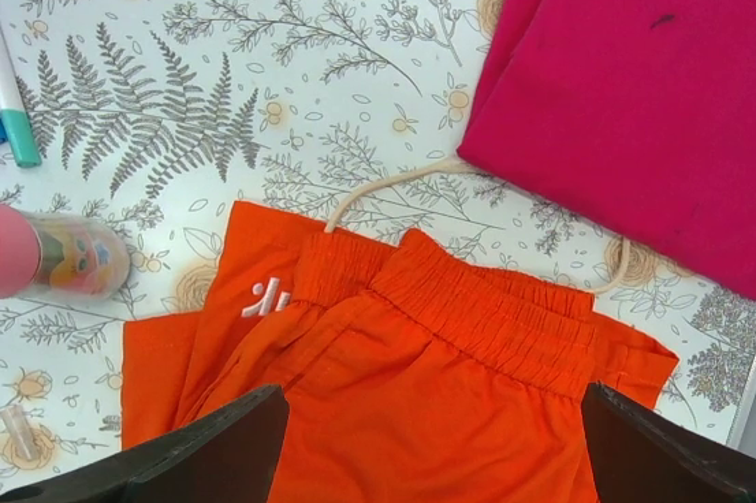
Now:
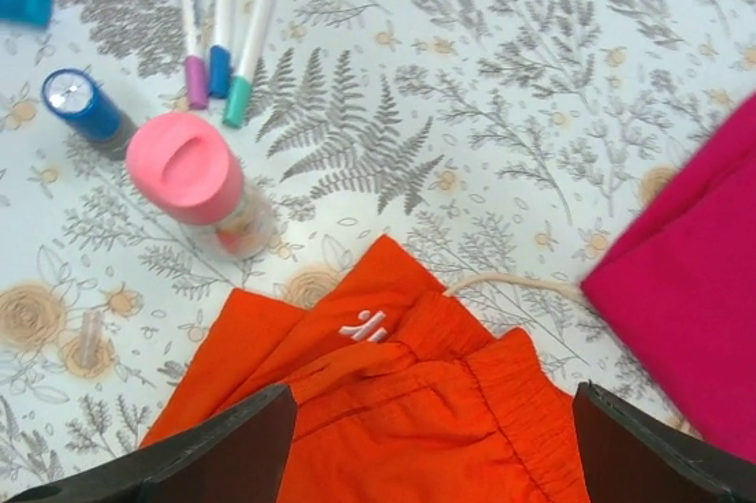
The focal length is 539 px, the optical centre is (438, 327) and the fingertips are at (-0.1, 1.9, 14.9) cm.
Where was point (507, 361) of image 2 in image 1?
[412, 267]
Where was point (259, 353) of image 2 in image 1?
[176, 372]
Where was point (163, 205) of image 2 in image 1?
out of view
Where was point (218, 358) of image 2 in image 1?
[142, 395]
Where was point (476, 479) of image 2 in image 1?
[432, 391]
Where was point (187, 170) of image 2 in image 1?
out of view
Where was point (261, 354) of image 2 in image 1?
[179, 372]
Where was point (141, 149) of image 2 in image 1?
out of view
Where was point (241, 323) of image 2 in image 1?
[145, 352]
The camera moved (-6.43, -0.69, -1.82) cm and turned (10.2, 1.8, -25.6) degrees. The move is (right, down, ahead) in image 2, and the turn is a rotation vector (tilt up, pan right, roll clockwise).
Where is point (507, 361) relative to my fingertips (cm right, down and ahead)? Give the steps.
Same point in image 1: (412, 267)
Lens distortion: small
Corrected for the turn = (412, 267) rotated by (-10.2, -1.8, 25.6) degrees = (403, 351)
Parallax in x = 403 − 507 = -104 px
Pixels from centre = 403 − 438 = -35 px
Depth = (focal length × move right − pixels from centre × move ahead) / parallax = (539 × (-6.43) − (-35) × (-1.82)) / (-104) = (-3465.77 − 63.7) / (-104) = -3529.47 / (-104) = 33.9 cm
Right of the camera = (x − centre x) × depth / focal length = (507 − 438) × 33.9 / 539 = 4.3 cm
Down from the camera = (y − centre y) × depth / focal length = (361 − 327) × 33.9 / 539 = 2.1 cm
Offset = (right, down, depth) − fingertips = (4.3, 2.1, 33.9) − (-0.1, 1.9, 14.9) = (4.4, 0.2, 19.0) cm
Between the fingers? no
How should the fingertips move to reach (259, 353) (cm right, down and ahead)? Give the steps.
Same point in image 1: (176, 372)
Lens distortion: small
Corrected for the turn = (176, 372) rotated by (-10.2, -1.8, 25.6) degrees = (137, 343)
Parallax in x = 137 − 259 = -122 px
Pixels from centre = 137 − 438 = -301 px
Depth = (focal length × move right − pixels from centre × move ahead) / parallax = (539 × (-6.43) − (-301) × (-1.82)) / (-122) = (-3465.77 − 547.82) / (-122) = -4013.59 / (-122) = 32.9 cm
Right of the camera = (x − centre x) × depth / focal length = (259 − 438) × 32.9 / 539 = -10.9 cm
Down from the camera = (y − centre y) × depth / focal length = (353 − 327) × 32.9 / 539 = 1.6 cm
Offset = (right, down, depth) − fingertips = (-10.9, 1.6, 32.9) − (-0.1, 1.9, 14.9) = (-10.8, -0.3, 18.0) cm
Between the fingers? no
